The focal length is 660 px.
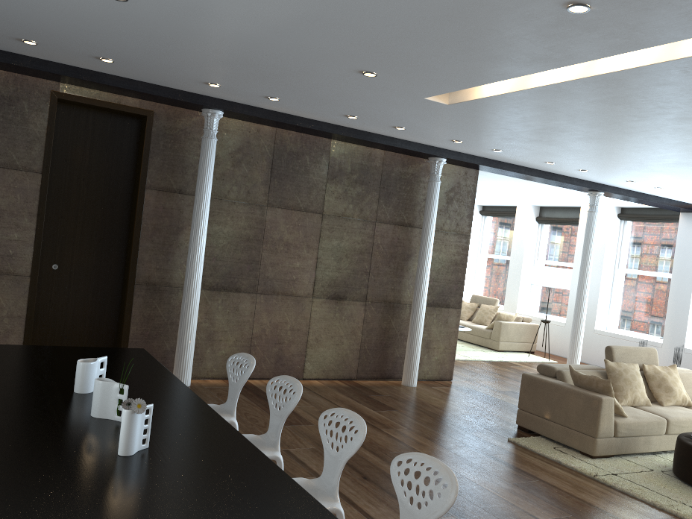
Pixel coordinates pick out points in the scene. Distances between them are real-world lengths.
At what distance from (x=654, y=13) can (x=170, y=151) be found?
16.3 feet

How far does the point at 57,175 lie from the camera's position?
6633 millimetres

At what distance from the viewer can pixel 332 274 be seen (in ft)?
26.3

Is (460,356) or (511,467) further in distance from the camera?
(460,356)

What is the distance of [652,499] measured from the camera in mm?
5110

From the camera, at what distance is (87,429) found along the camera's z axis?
290 cm

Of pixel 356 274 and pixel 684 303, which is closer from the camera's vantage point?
pixel 356 274

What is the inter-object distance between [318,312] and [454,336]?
213 centimetres

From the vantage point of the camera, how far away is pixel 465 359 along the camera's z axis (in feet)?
36.3

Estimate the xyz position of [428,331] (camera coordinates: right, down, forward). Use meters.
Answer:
(1.09, 0.96, 8.79)

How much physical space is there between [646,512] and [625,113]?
3066 mm

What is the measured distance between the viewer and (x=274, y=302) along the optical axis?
7.67 m

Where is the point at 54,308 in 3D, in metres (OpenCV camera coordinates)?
(-2.98, 0.50, 6.72)

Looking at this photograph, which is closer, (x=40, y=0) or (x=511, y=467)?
(x=40, y=0)

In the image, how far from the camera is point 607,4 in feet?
10.6

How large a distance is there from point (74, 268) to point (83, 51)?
235 cm

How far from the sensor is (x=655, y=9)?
3240mm

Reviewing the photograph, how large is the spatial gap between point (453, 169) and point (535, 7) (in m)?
5.41

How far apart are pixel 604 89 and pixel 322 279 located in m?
4.12

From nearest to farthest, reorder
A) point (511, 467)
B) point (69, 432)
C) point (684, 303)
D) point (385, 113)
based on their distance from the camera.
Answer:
1. point (69, 432)
2. point (511, 467)
3. point (385, 113)
4. point (684, 303)

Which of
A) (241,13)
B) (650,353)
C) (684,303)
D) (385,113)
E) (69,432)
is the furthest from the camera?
(684,303)

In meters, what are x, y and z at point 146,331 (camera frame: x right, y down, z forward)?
(-2.11, 0.76, 6.96)

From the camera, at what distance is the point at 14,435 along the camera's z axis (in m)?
2.71
